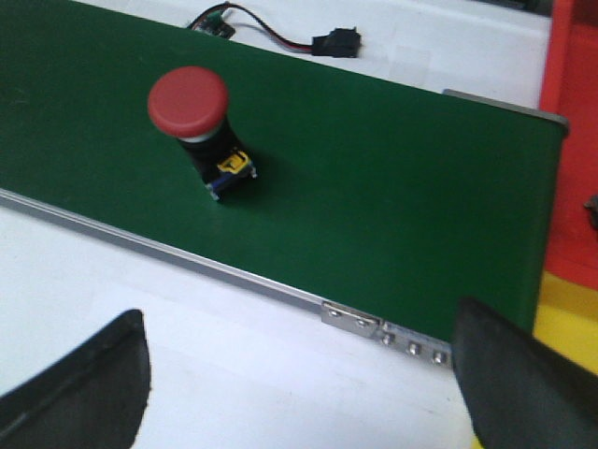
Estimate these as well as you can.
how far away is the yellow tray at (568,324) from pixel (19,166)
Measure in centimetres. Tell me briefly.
Around 36.7 centimeters, point to point.

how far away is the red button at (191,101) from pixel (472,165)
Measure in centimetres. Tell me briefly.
Around 16.6 centimeters, point to point.

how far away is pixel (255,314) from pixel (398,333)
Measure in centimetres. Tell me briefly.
Around 11.3 centimeters, point to point.

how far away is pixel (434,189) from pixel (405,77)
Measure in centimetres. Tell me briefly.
Around 14.9 centimeters, point to point.

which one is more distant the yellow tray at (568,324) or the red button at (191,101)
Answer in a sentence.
The yellow tray is further away.

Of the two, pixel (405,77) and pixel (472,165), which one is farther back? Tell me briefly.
Farther: pixel (405,77)

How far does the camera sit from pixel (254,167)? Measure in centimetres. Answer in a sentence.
It's 28.0 centimeters away.

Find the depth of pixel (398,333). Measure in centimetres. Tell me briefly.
Approximately 24.4 centimeters.

